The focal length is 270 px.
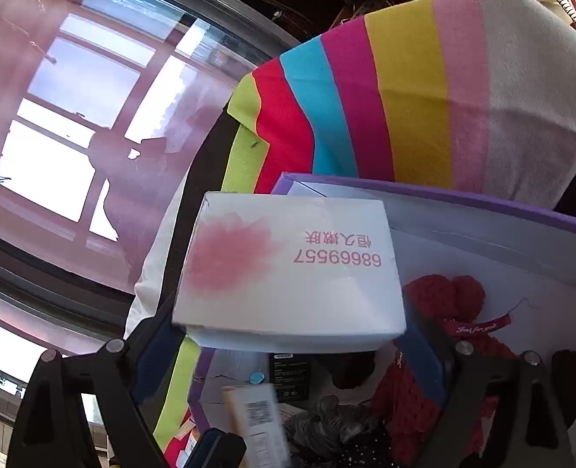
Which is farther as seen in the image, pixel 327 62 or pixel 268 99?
pixel 268 99

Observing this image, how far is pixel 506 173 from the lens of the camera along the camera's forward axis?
109 mm

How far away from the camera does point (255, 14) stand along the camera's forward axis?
0.312 m

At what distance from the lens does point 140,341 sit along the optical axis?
7.5 centimetres

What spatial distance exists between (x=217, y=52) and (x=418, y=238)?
1.572ft

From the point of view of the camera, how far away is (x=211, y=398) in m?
0.222

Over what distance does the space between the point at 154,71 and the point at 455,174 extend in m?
0.491

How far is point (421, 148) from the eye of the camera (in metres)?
0.140

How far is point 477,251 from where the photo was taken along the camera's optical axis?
6.32 inches

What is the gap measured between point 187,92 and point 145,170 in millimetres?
168

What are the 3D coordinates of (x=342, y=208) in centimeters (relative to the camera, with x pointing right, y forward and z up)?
(2.4, 11.8, 1.1)

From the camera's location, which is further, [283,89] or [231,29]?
[231,29]

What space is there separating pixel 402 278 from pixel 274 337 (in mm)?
163

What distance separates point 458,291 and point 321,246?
0.107 metres

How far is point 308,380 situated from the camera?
0.219m

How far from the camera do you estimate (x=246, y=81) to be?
10.26 inches

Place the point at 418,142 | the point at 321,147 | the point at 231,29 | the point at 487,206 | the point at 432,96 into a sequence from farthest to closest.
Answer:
the point at 231,29
the point at 321,147
the point at 418,142
the point at 432,96
the point at 487,206

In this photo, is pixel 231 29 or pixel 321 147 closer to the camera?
pixel 321 147

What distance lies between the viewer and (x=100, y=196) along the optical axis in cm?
37.4

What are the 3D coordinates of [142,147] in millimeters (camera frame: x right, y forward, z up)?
(-261, 406, 152)

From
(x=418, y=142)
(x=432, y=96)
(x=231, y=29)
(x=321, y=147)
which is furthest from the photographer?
(x=231, y=29)

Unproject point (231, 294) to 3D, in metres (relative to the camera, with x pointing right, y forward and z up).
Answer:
(-0.021, 0.096, -0.023)
